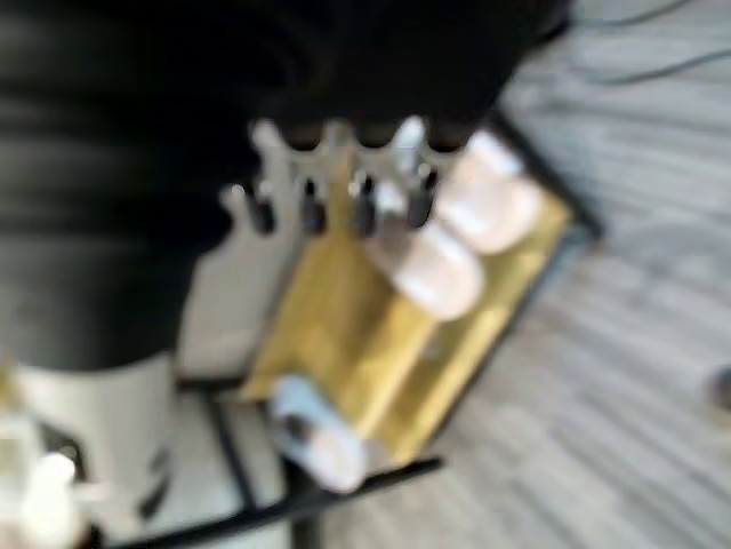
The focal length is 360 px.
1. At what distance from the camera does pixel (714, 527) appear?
47.7 centimeters or so.
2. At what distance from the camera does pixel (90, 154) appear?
7.4 centimeters or so.
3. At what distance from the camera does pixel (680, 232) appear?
51.7 centimeters or so.
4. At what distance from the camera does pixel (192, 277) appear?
11.6 centimeters or so.
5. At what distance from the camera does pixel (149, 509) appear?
21.2 centimeters or so.
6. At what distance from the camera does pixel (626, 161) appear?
57.8 centimeters or so.
